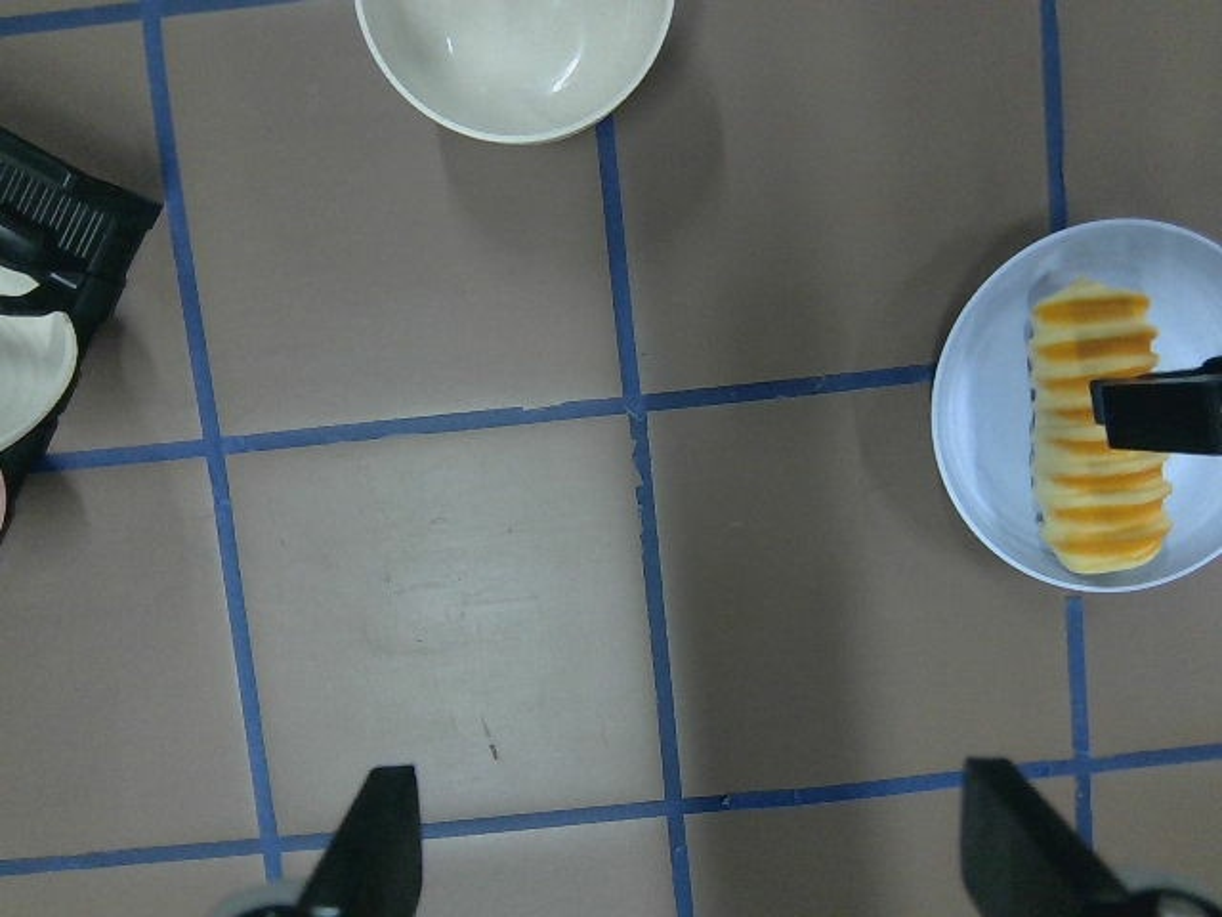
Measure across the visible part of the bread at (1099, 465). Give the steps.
True span: about 15.5 cm
Edges: (1084, 281), (1109, 572)
Span in the image = sqrt((1109 - 1084)^2 + (572 - 281)^2) = 292 px
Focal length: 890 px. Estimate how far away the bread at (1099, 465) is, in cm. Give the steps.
Distance from the camera = focal length * true span / span in the image = 890 * 15.5 / 292 = 47.2 cm
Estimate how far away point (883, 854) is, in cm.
52.7
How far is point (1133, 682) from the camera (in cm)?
51.7
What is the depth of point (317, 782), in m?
0.52
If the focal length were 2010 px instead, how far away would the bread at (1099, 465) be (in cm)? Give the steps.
Distance from the camera = focal length * true span / span in the image = 2010 * 15.5 / 292 = 106.7 cm
